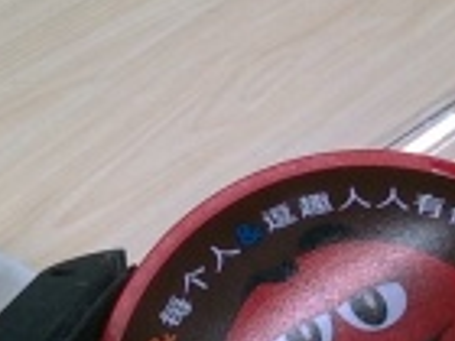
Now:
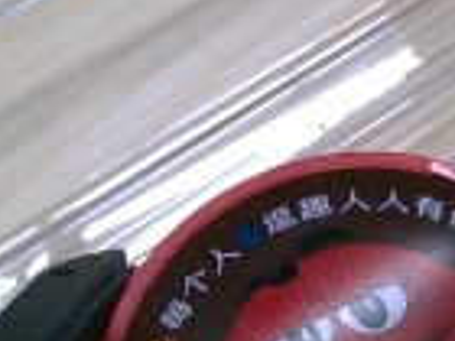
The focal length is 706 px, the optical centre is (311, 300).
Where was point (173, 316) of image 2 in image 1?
moved
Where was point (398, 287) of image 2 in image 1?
moved
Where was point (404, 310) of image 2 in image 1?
moved
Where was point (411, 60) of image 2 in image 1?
out of view
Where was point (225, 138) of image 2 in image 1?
hidden
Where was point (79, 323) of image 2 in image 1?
on the gripper
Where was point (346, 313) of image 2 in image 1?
moved
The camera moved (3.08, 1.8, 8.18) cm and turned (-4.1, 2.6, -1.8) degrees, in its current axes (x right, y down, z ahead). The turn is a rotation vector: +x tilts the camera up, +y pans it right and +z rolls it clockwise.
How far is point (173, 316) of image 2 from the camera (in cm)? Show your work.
Match in image 1: it moved, so can't triangulate
Depth ≈ 8.4 cm
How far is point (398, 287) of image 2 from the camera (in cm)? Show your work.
Match in image 1: it moved, so can't triangulate
Depth ≈ 8.4 cm
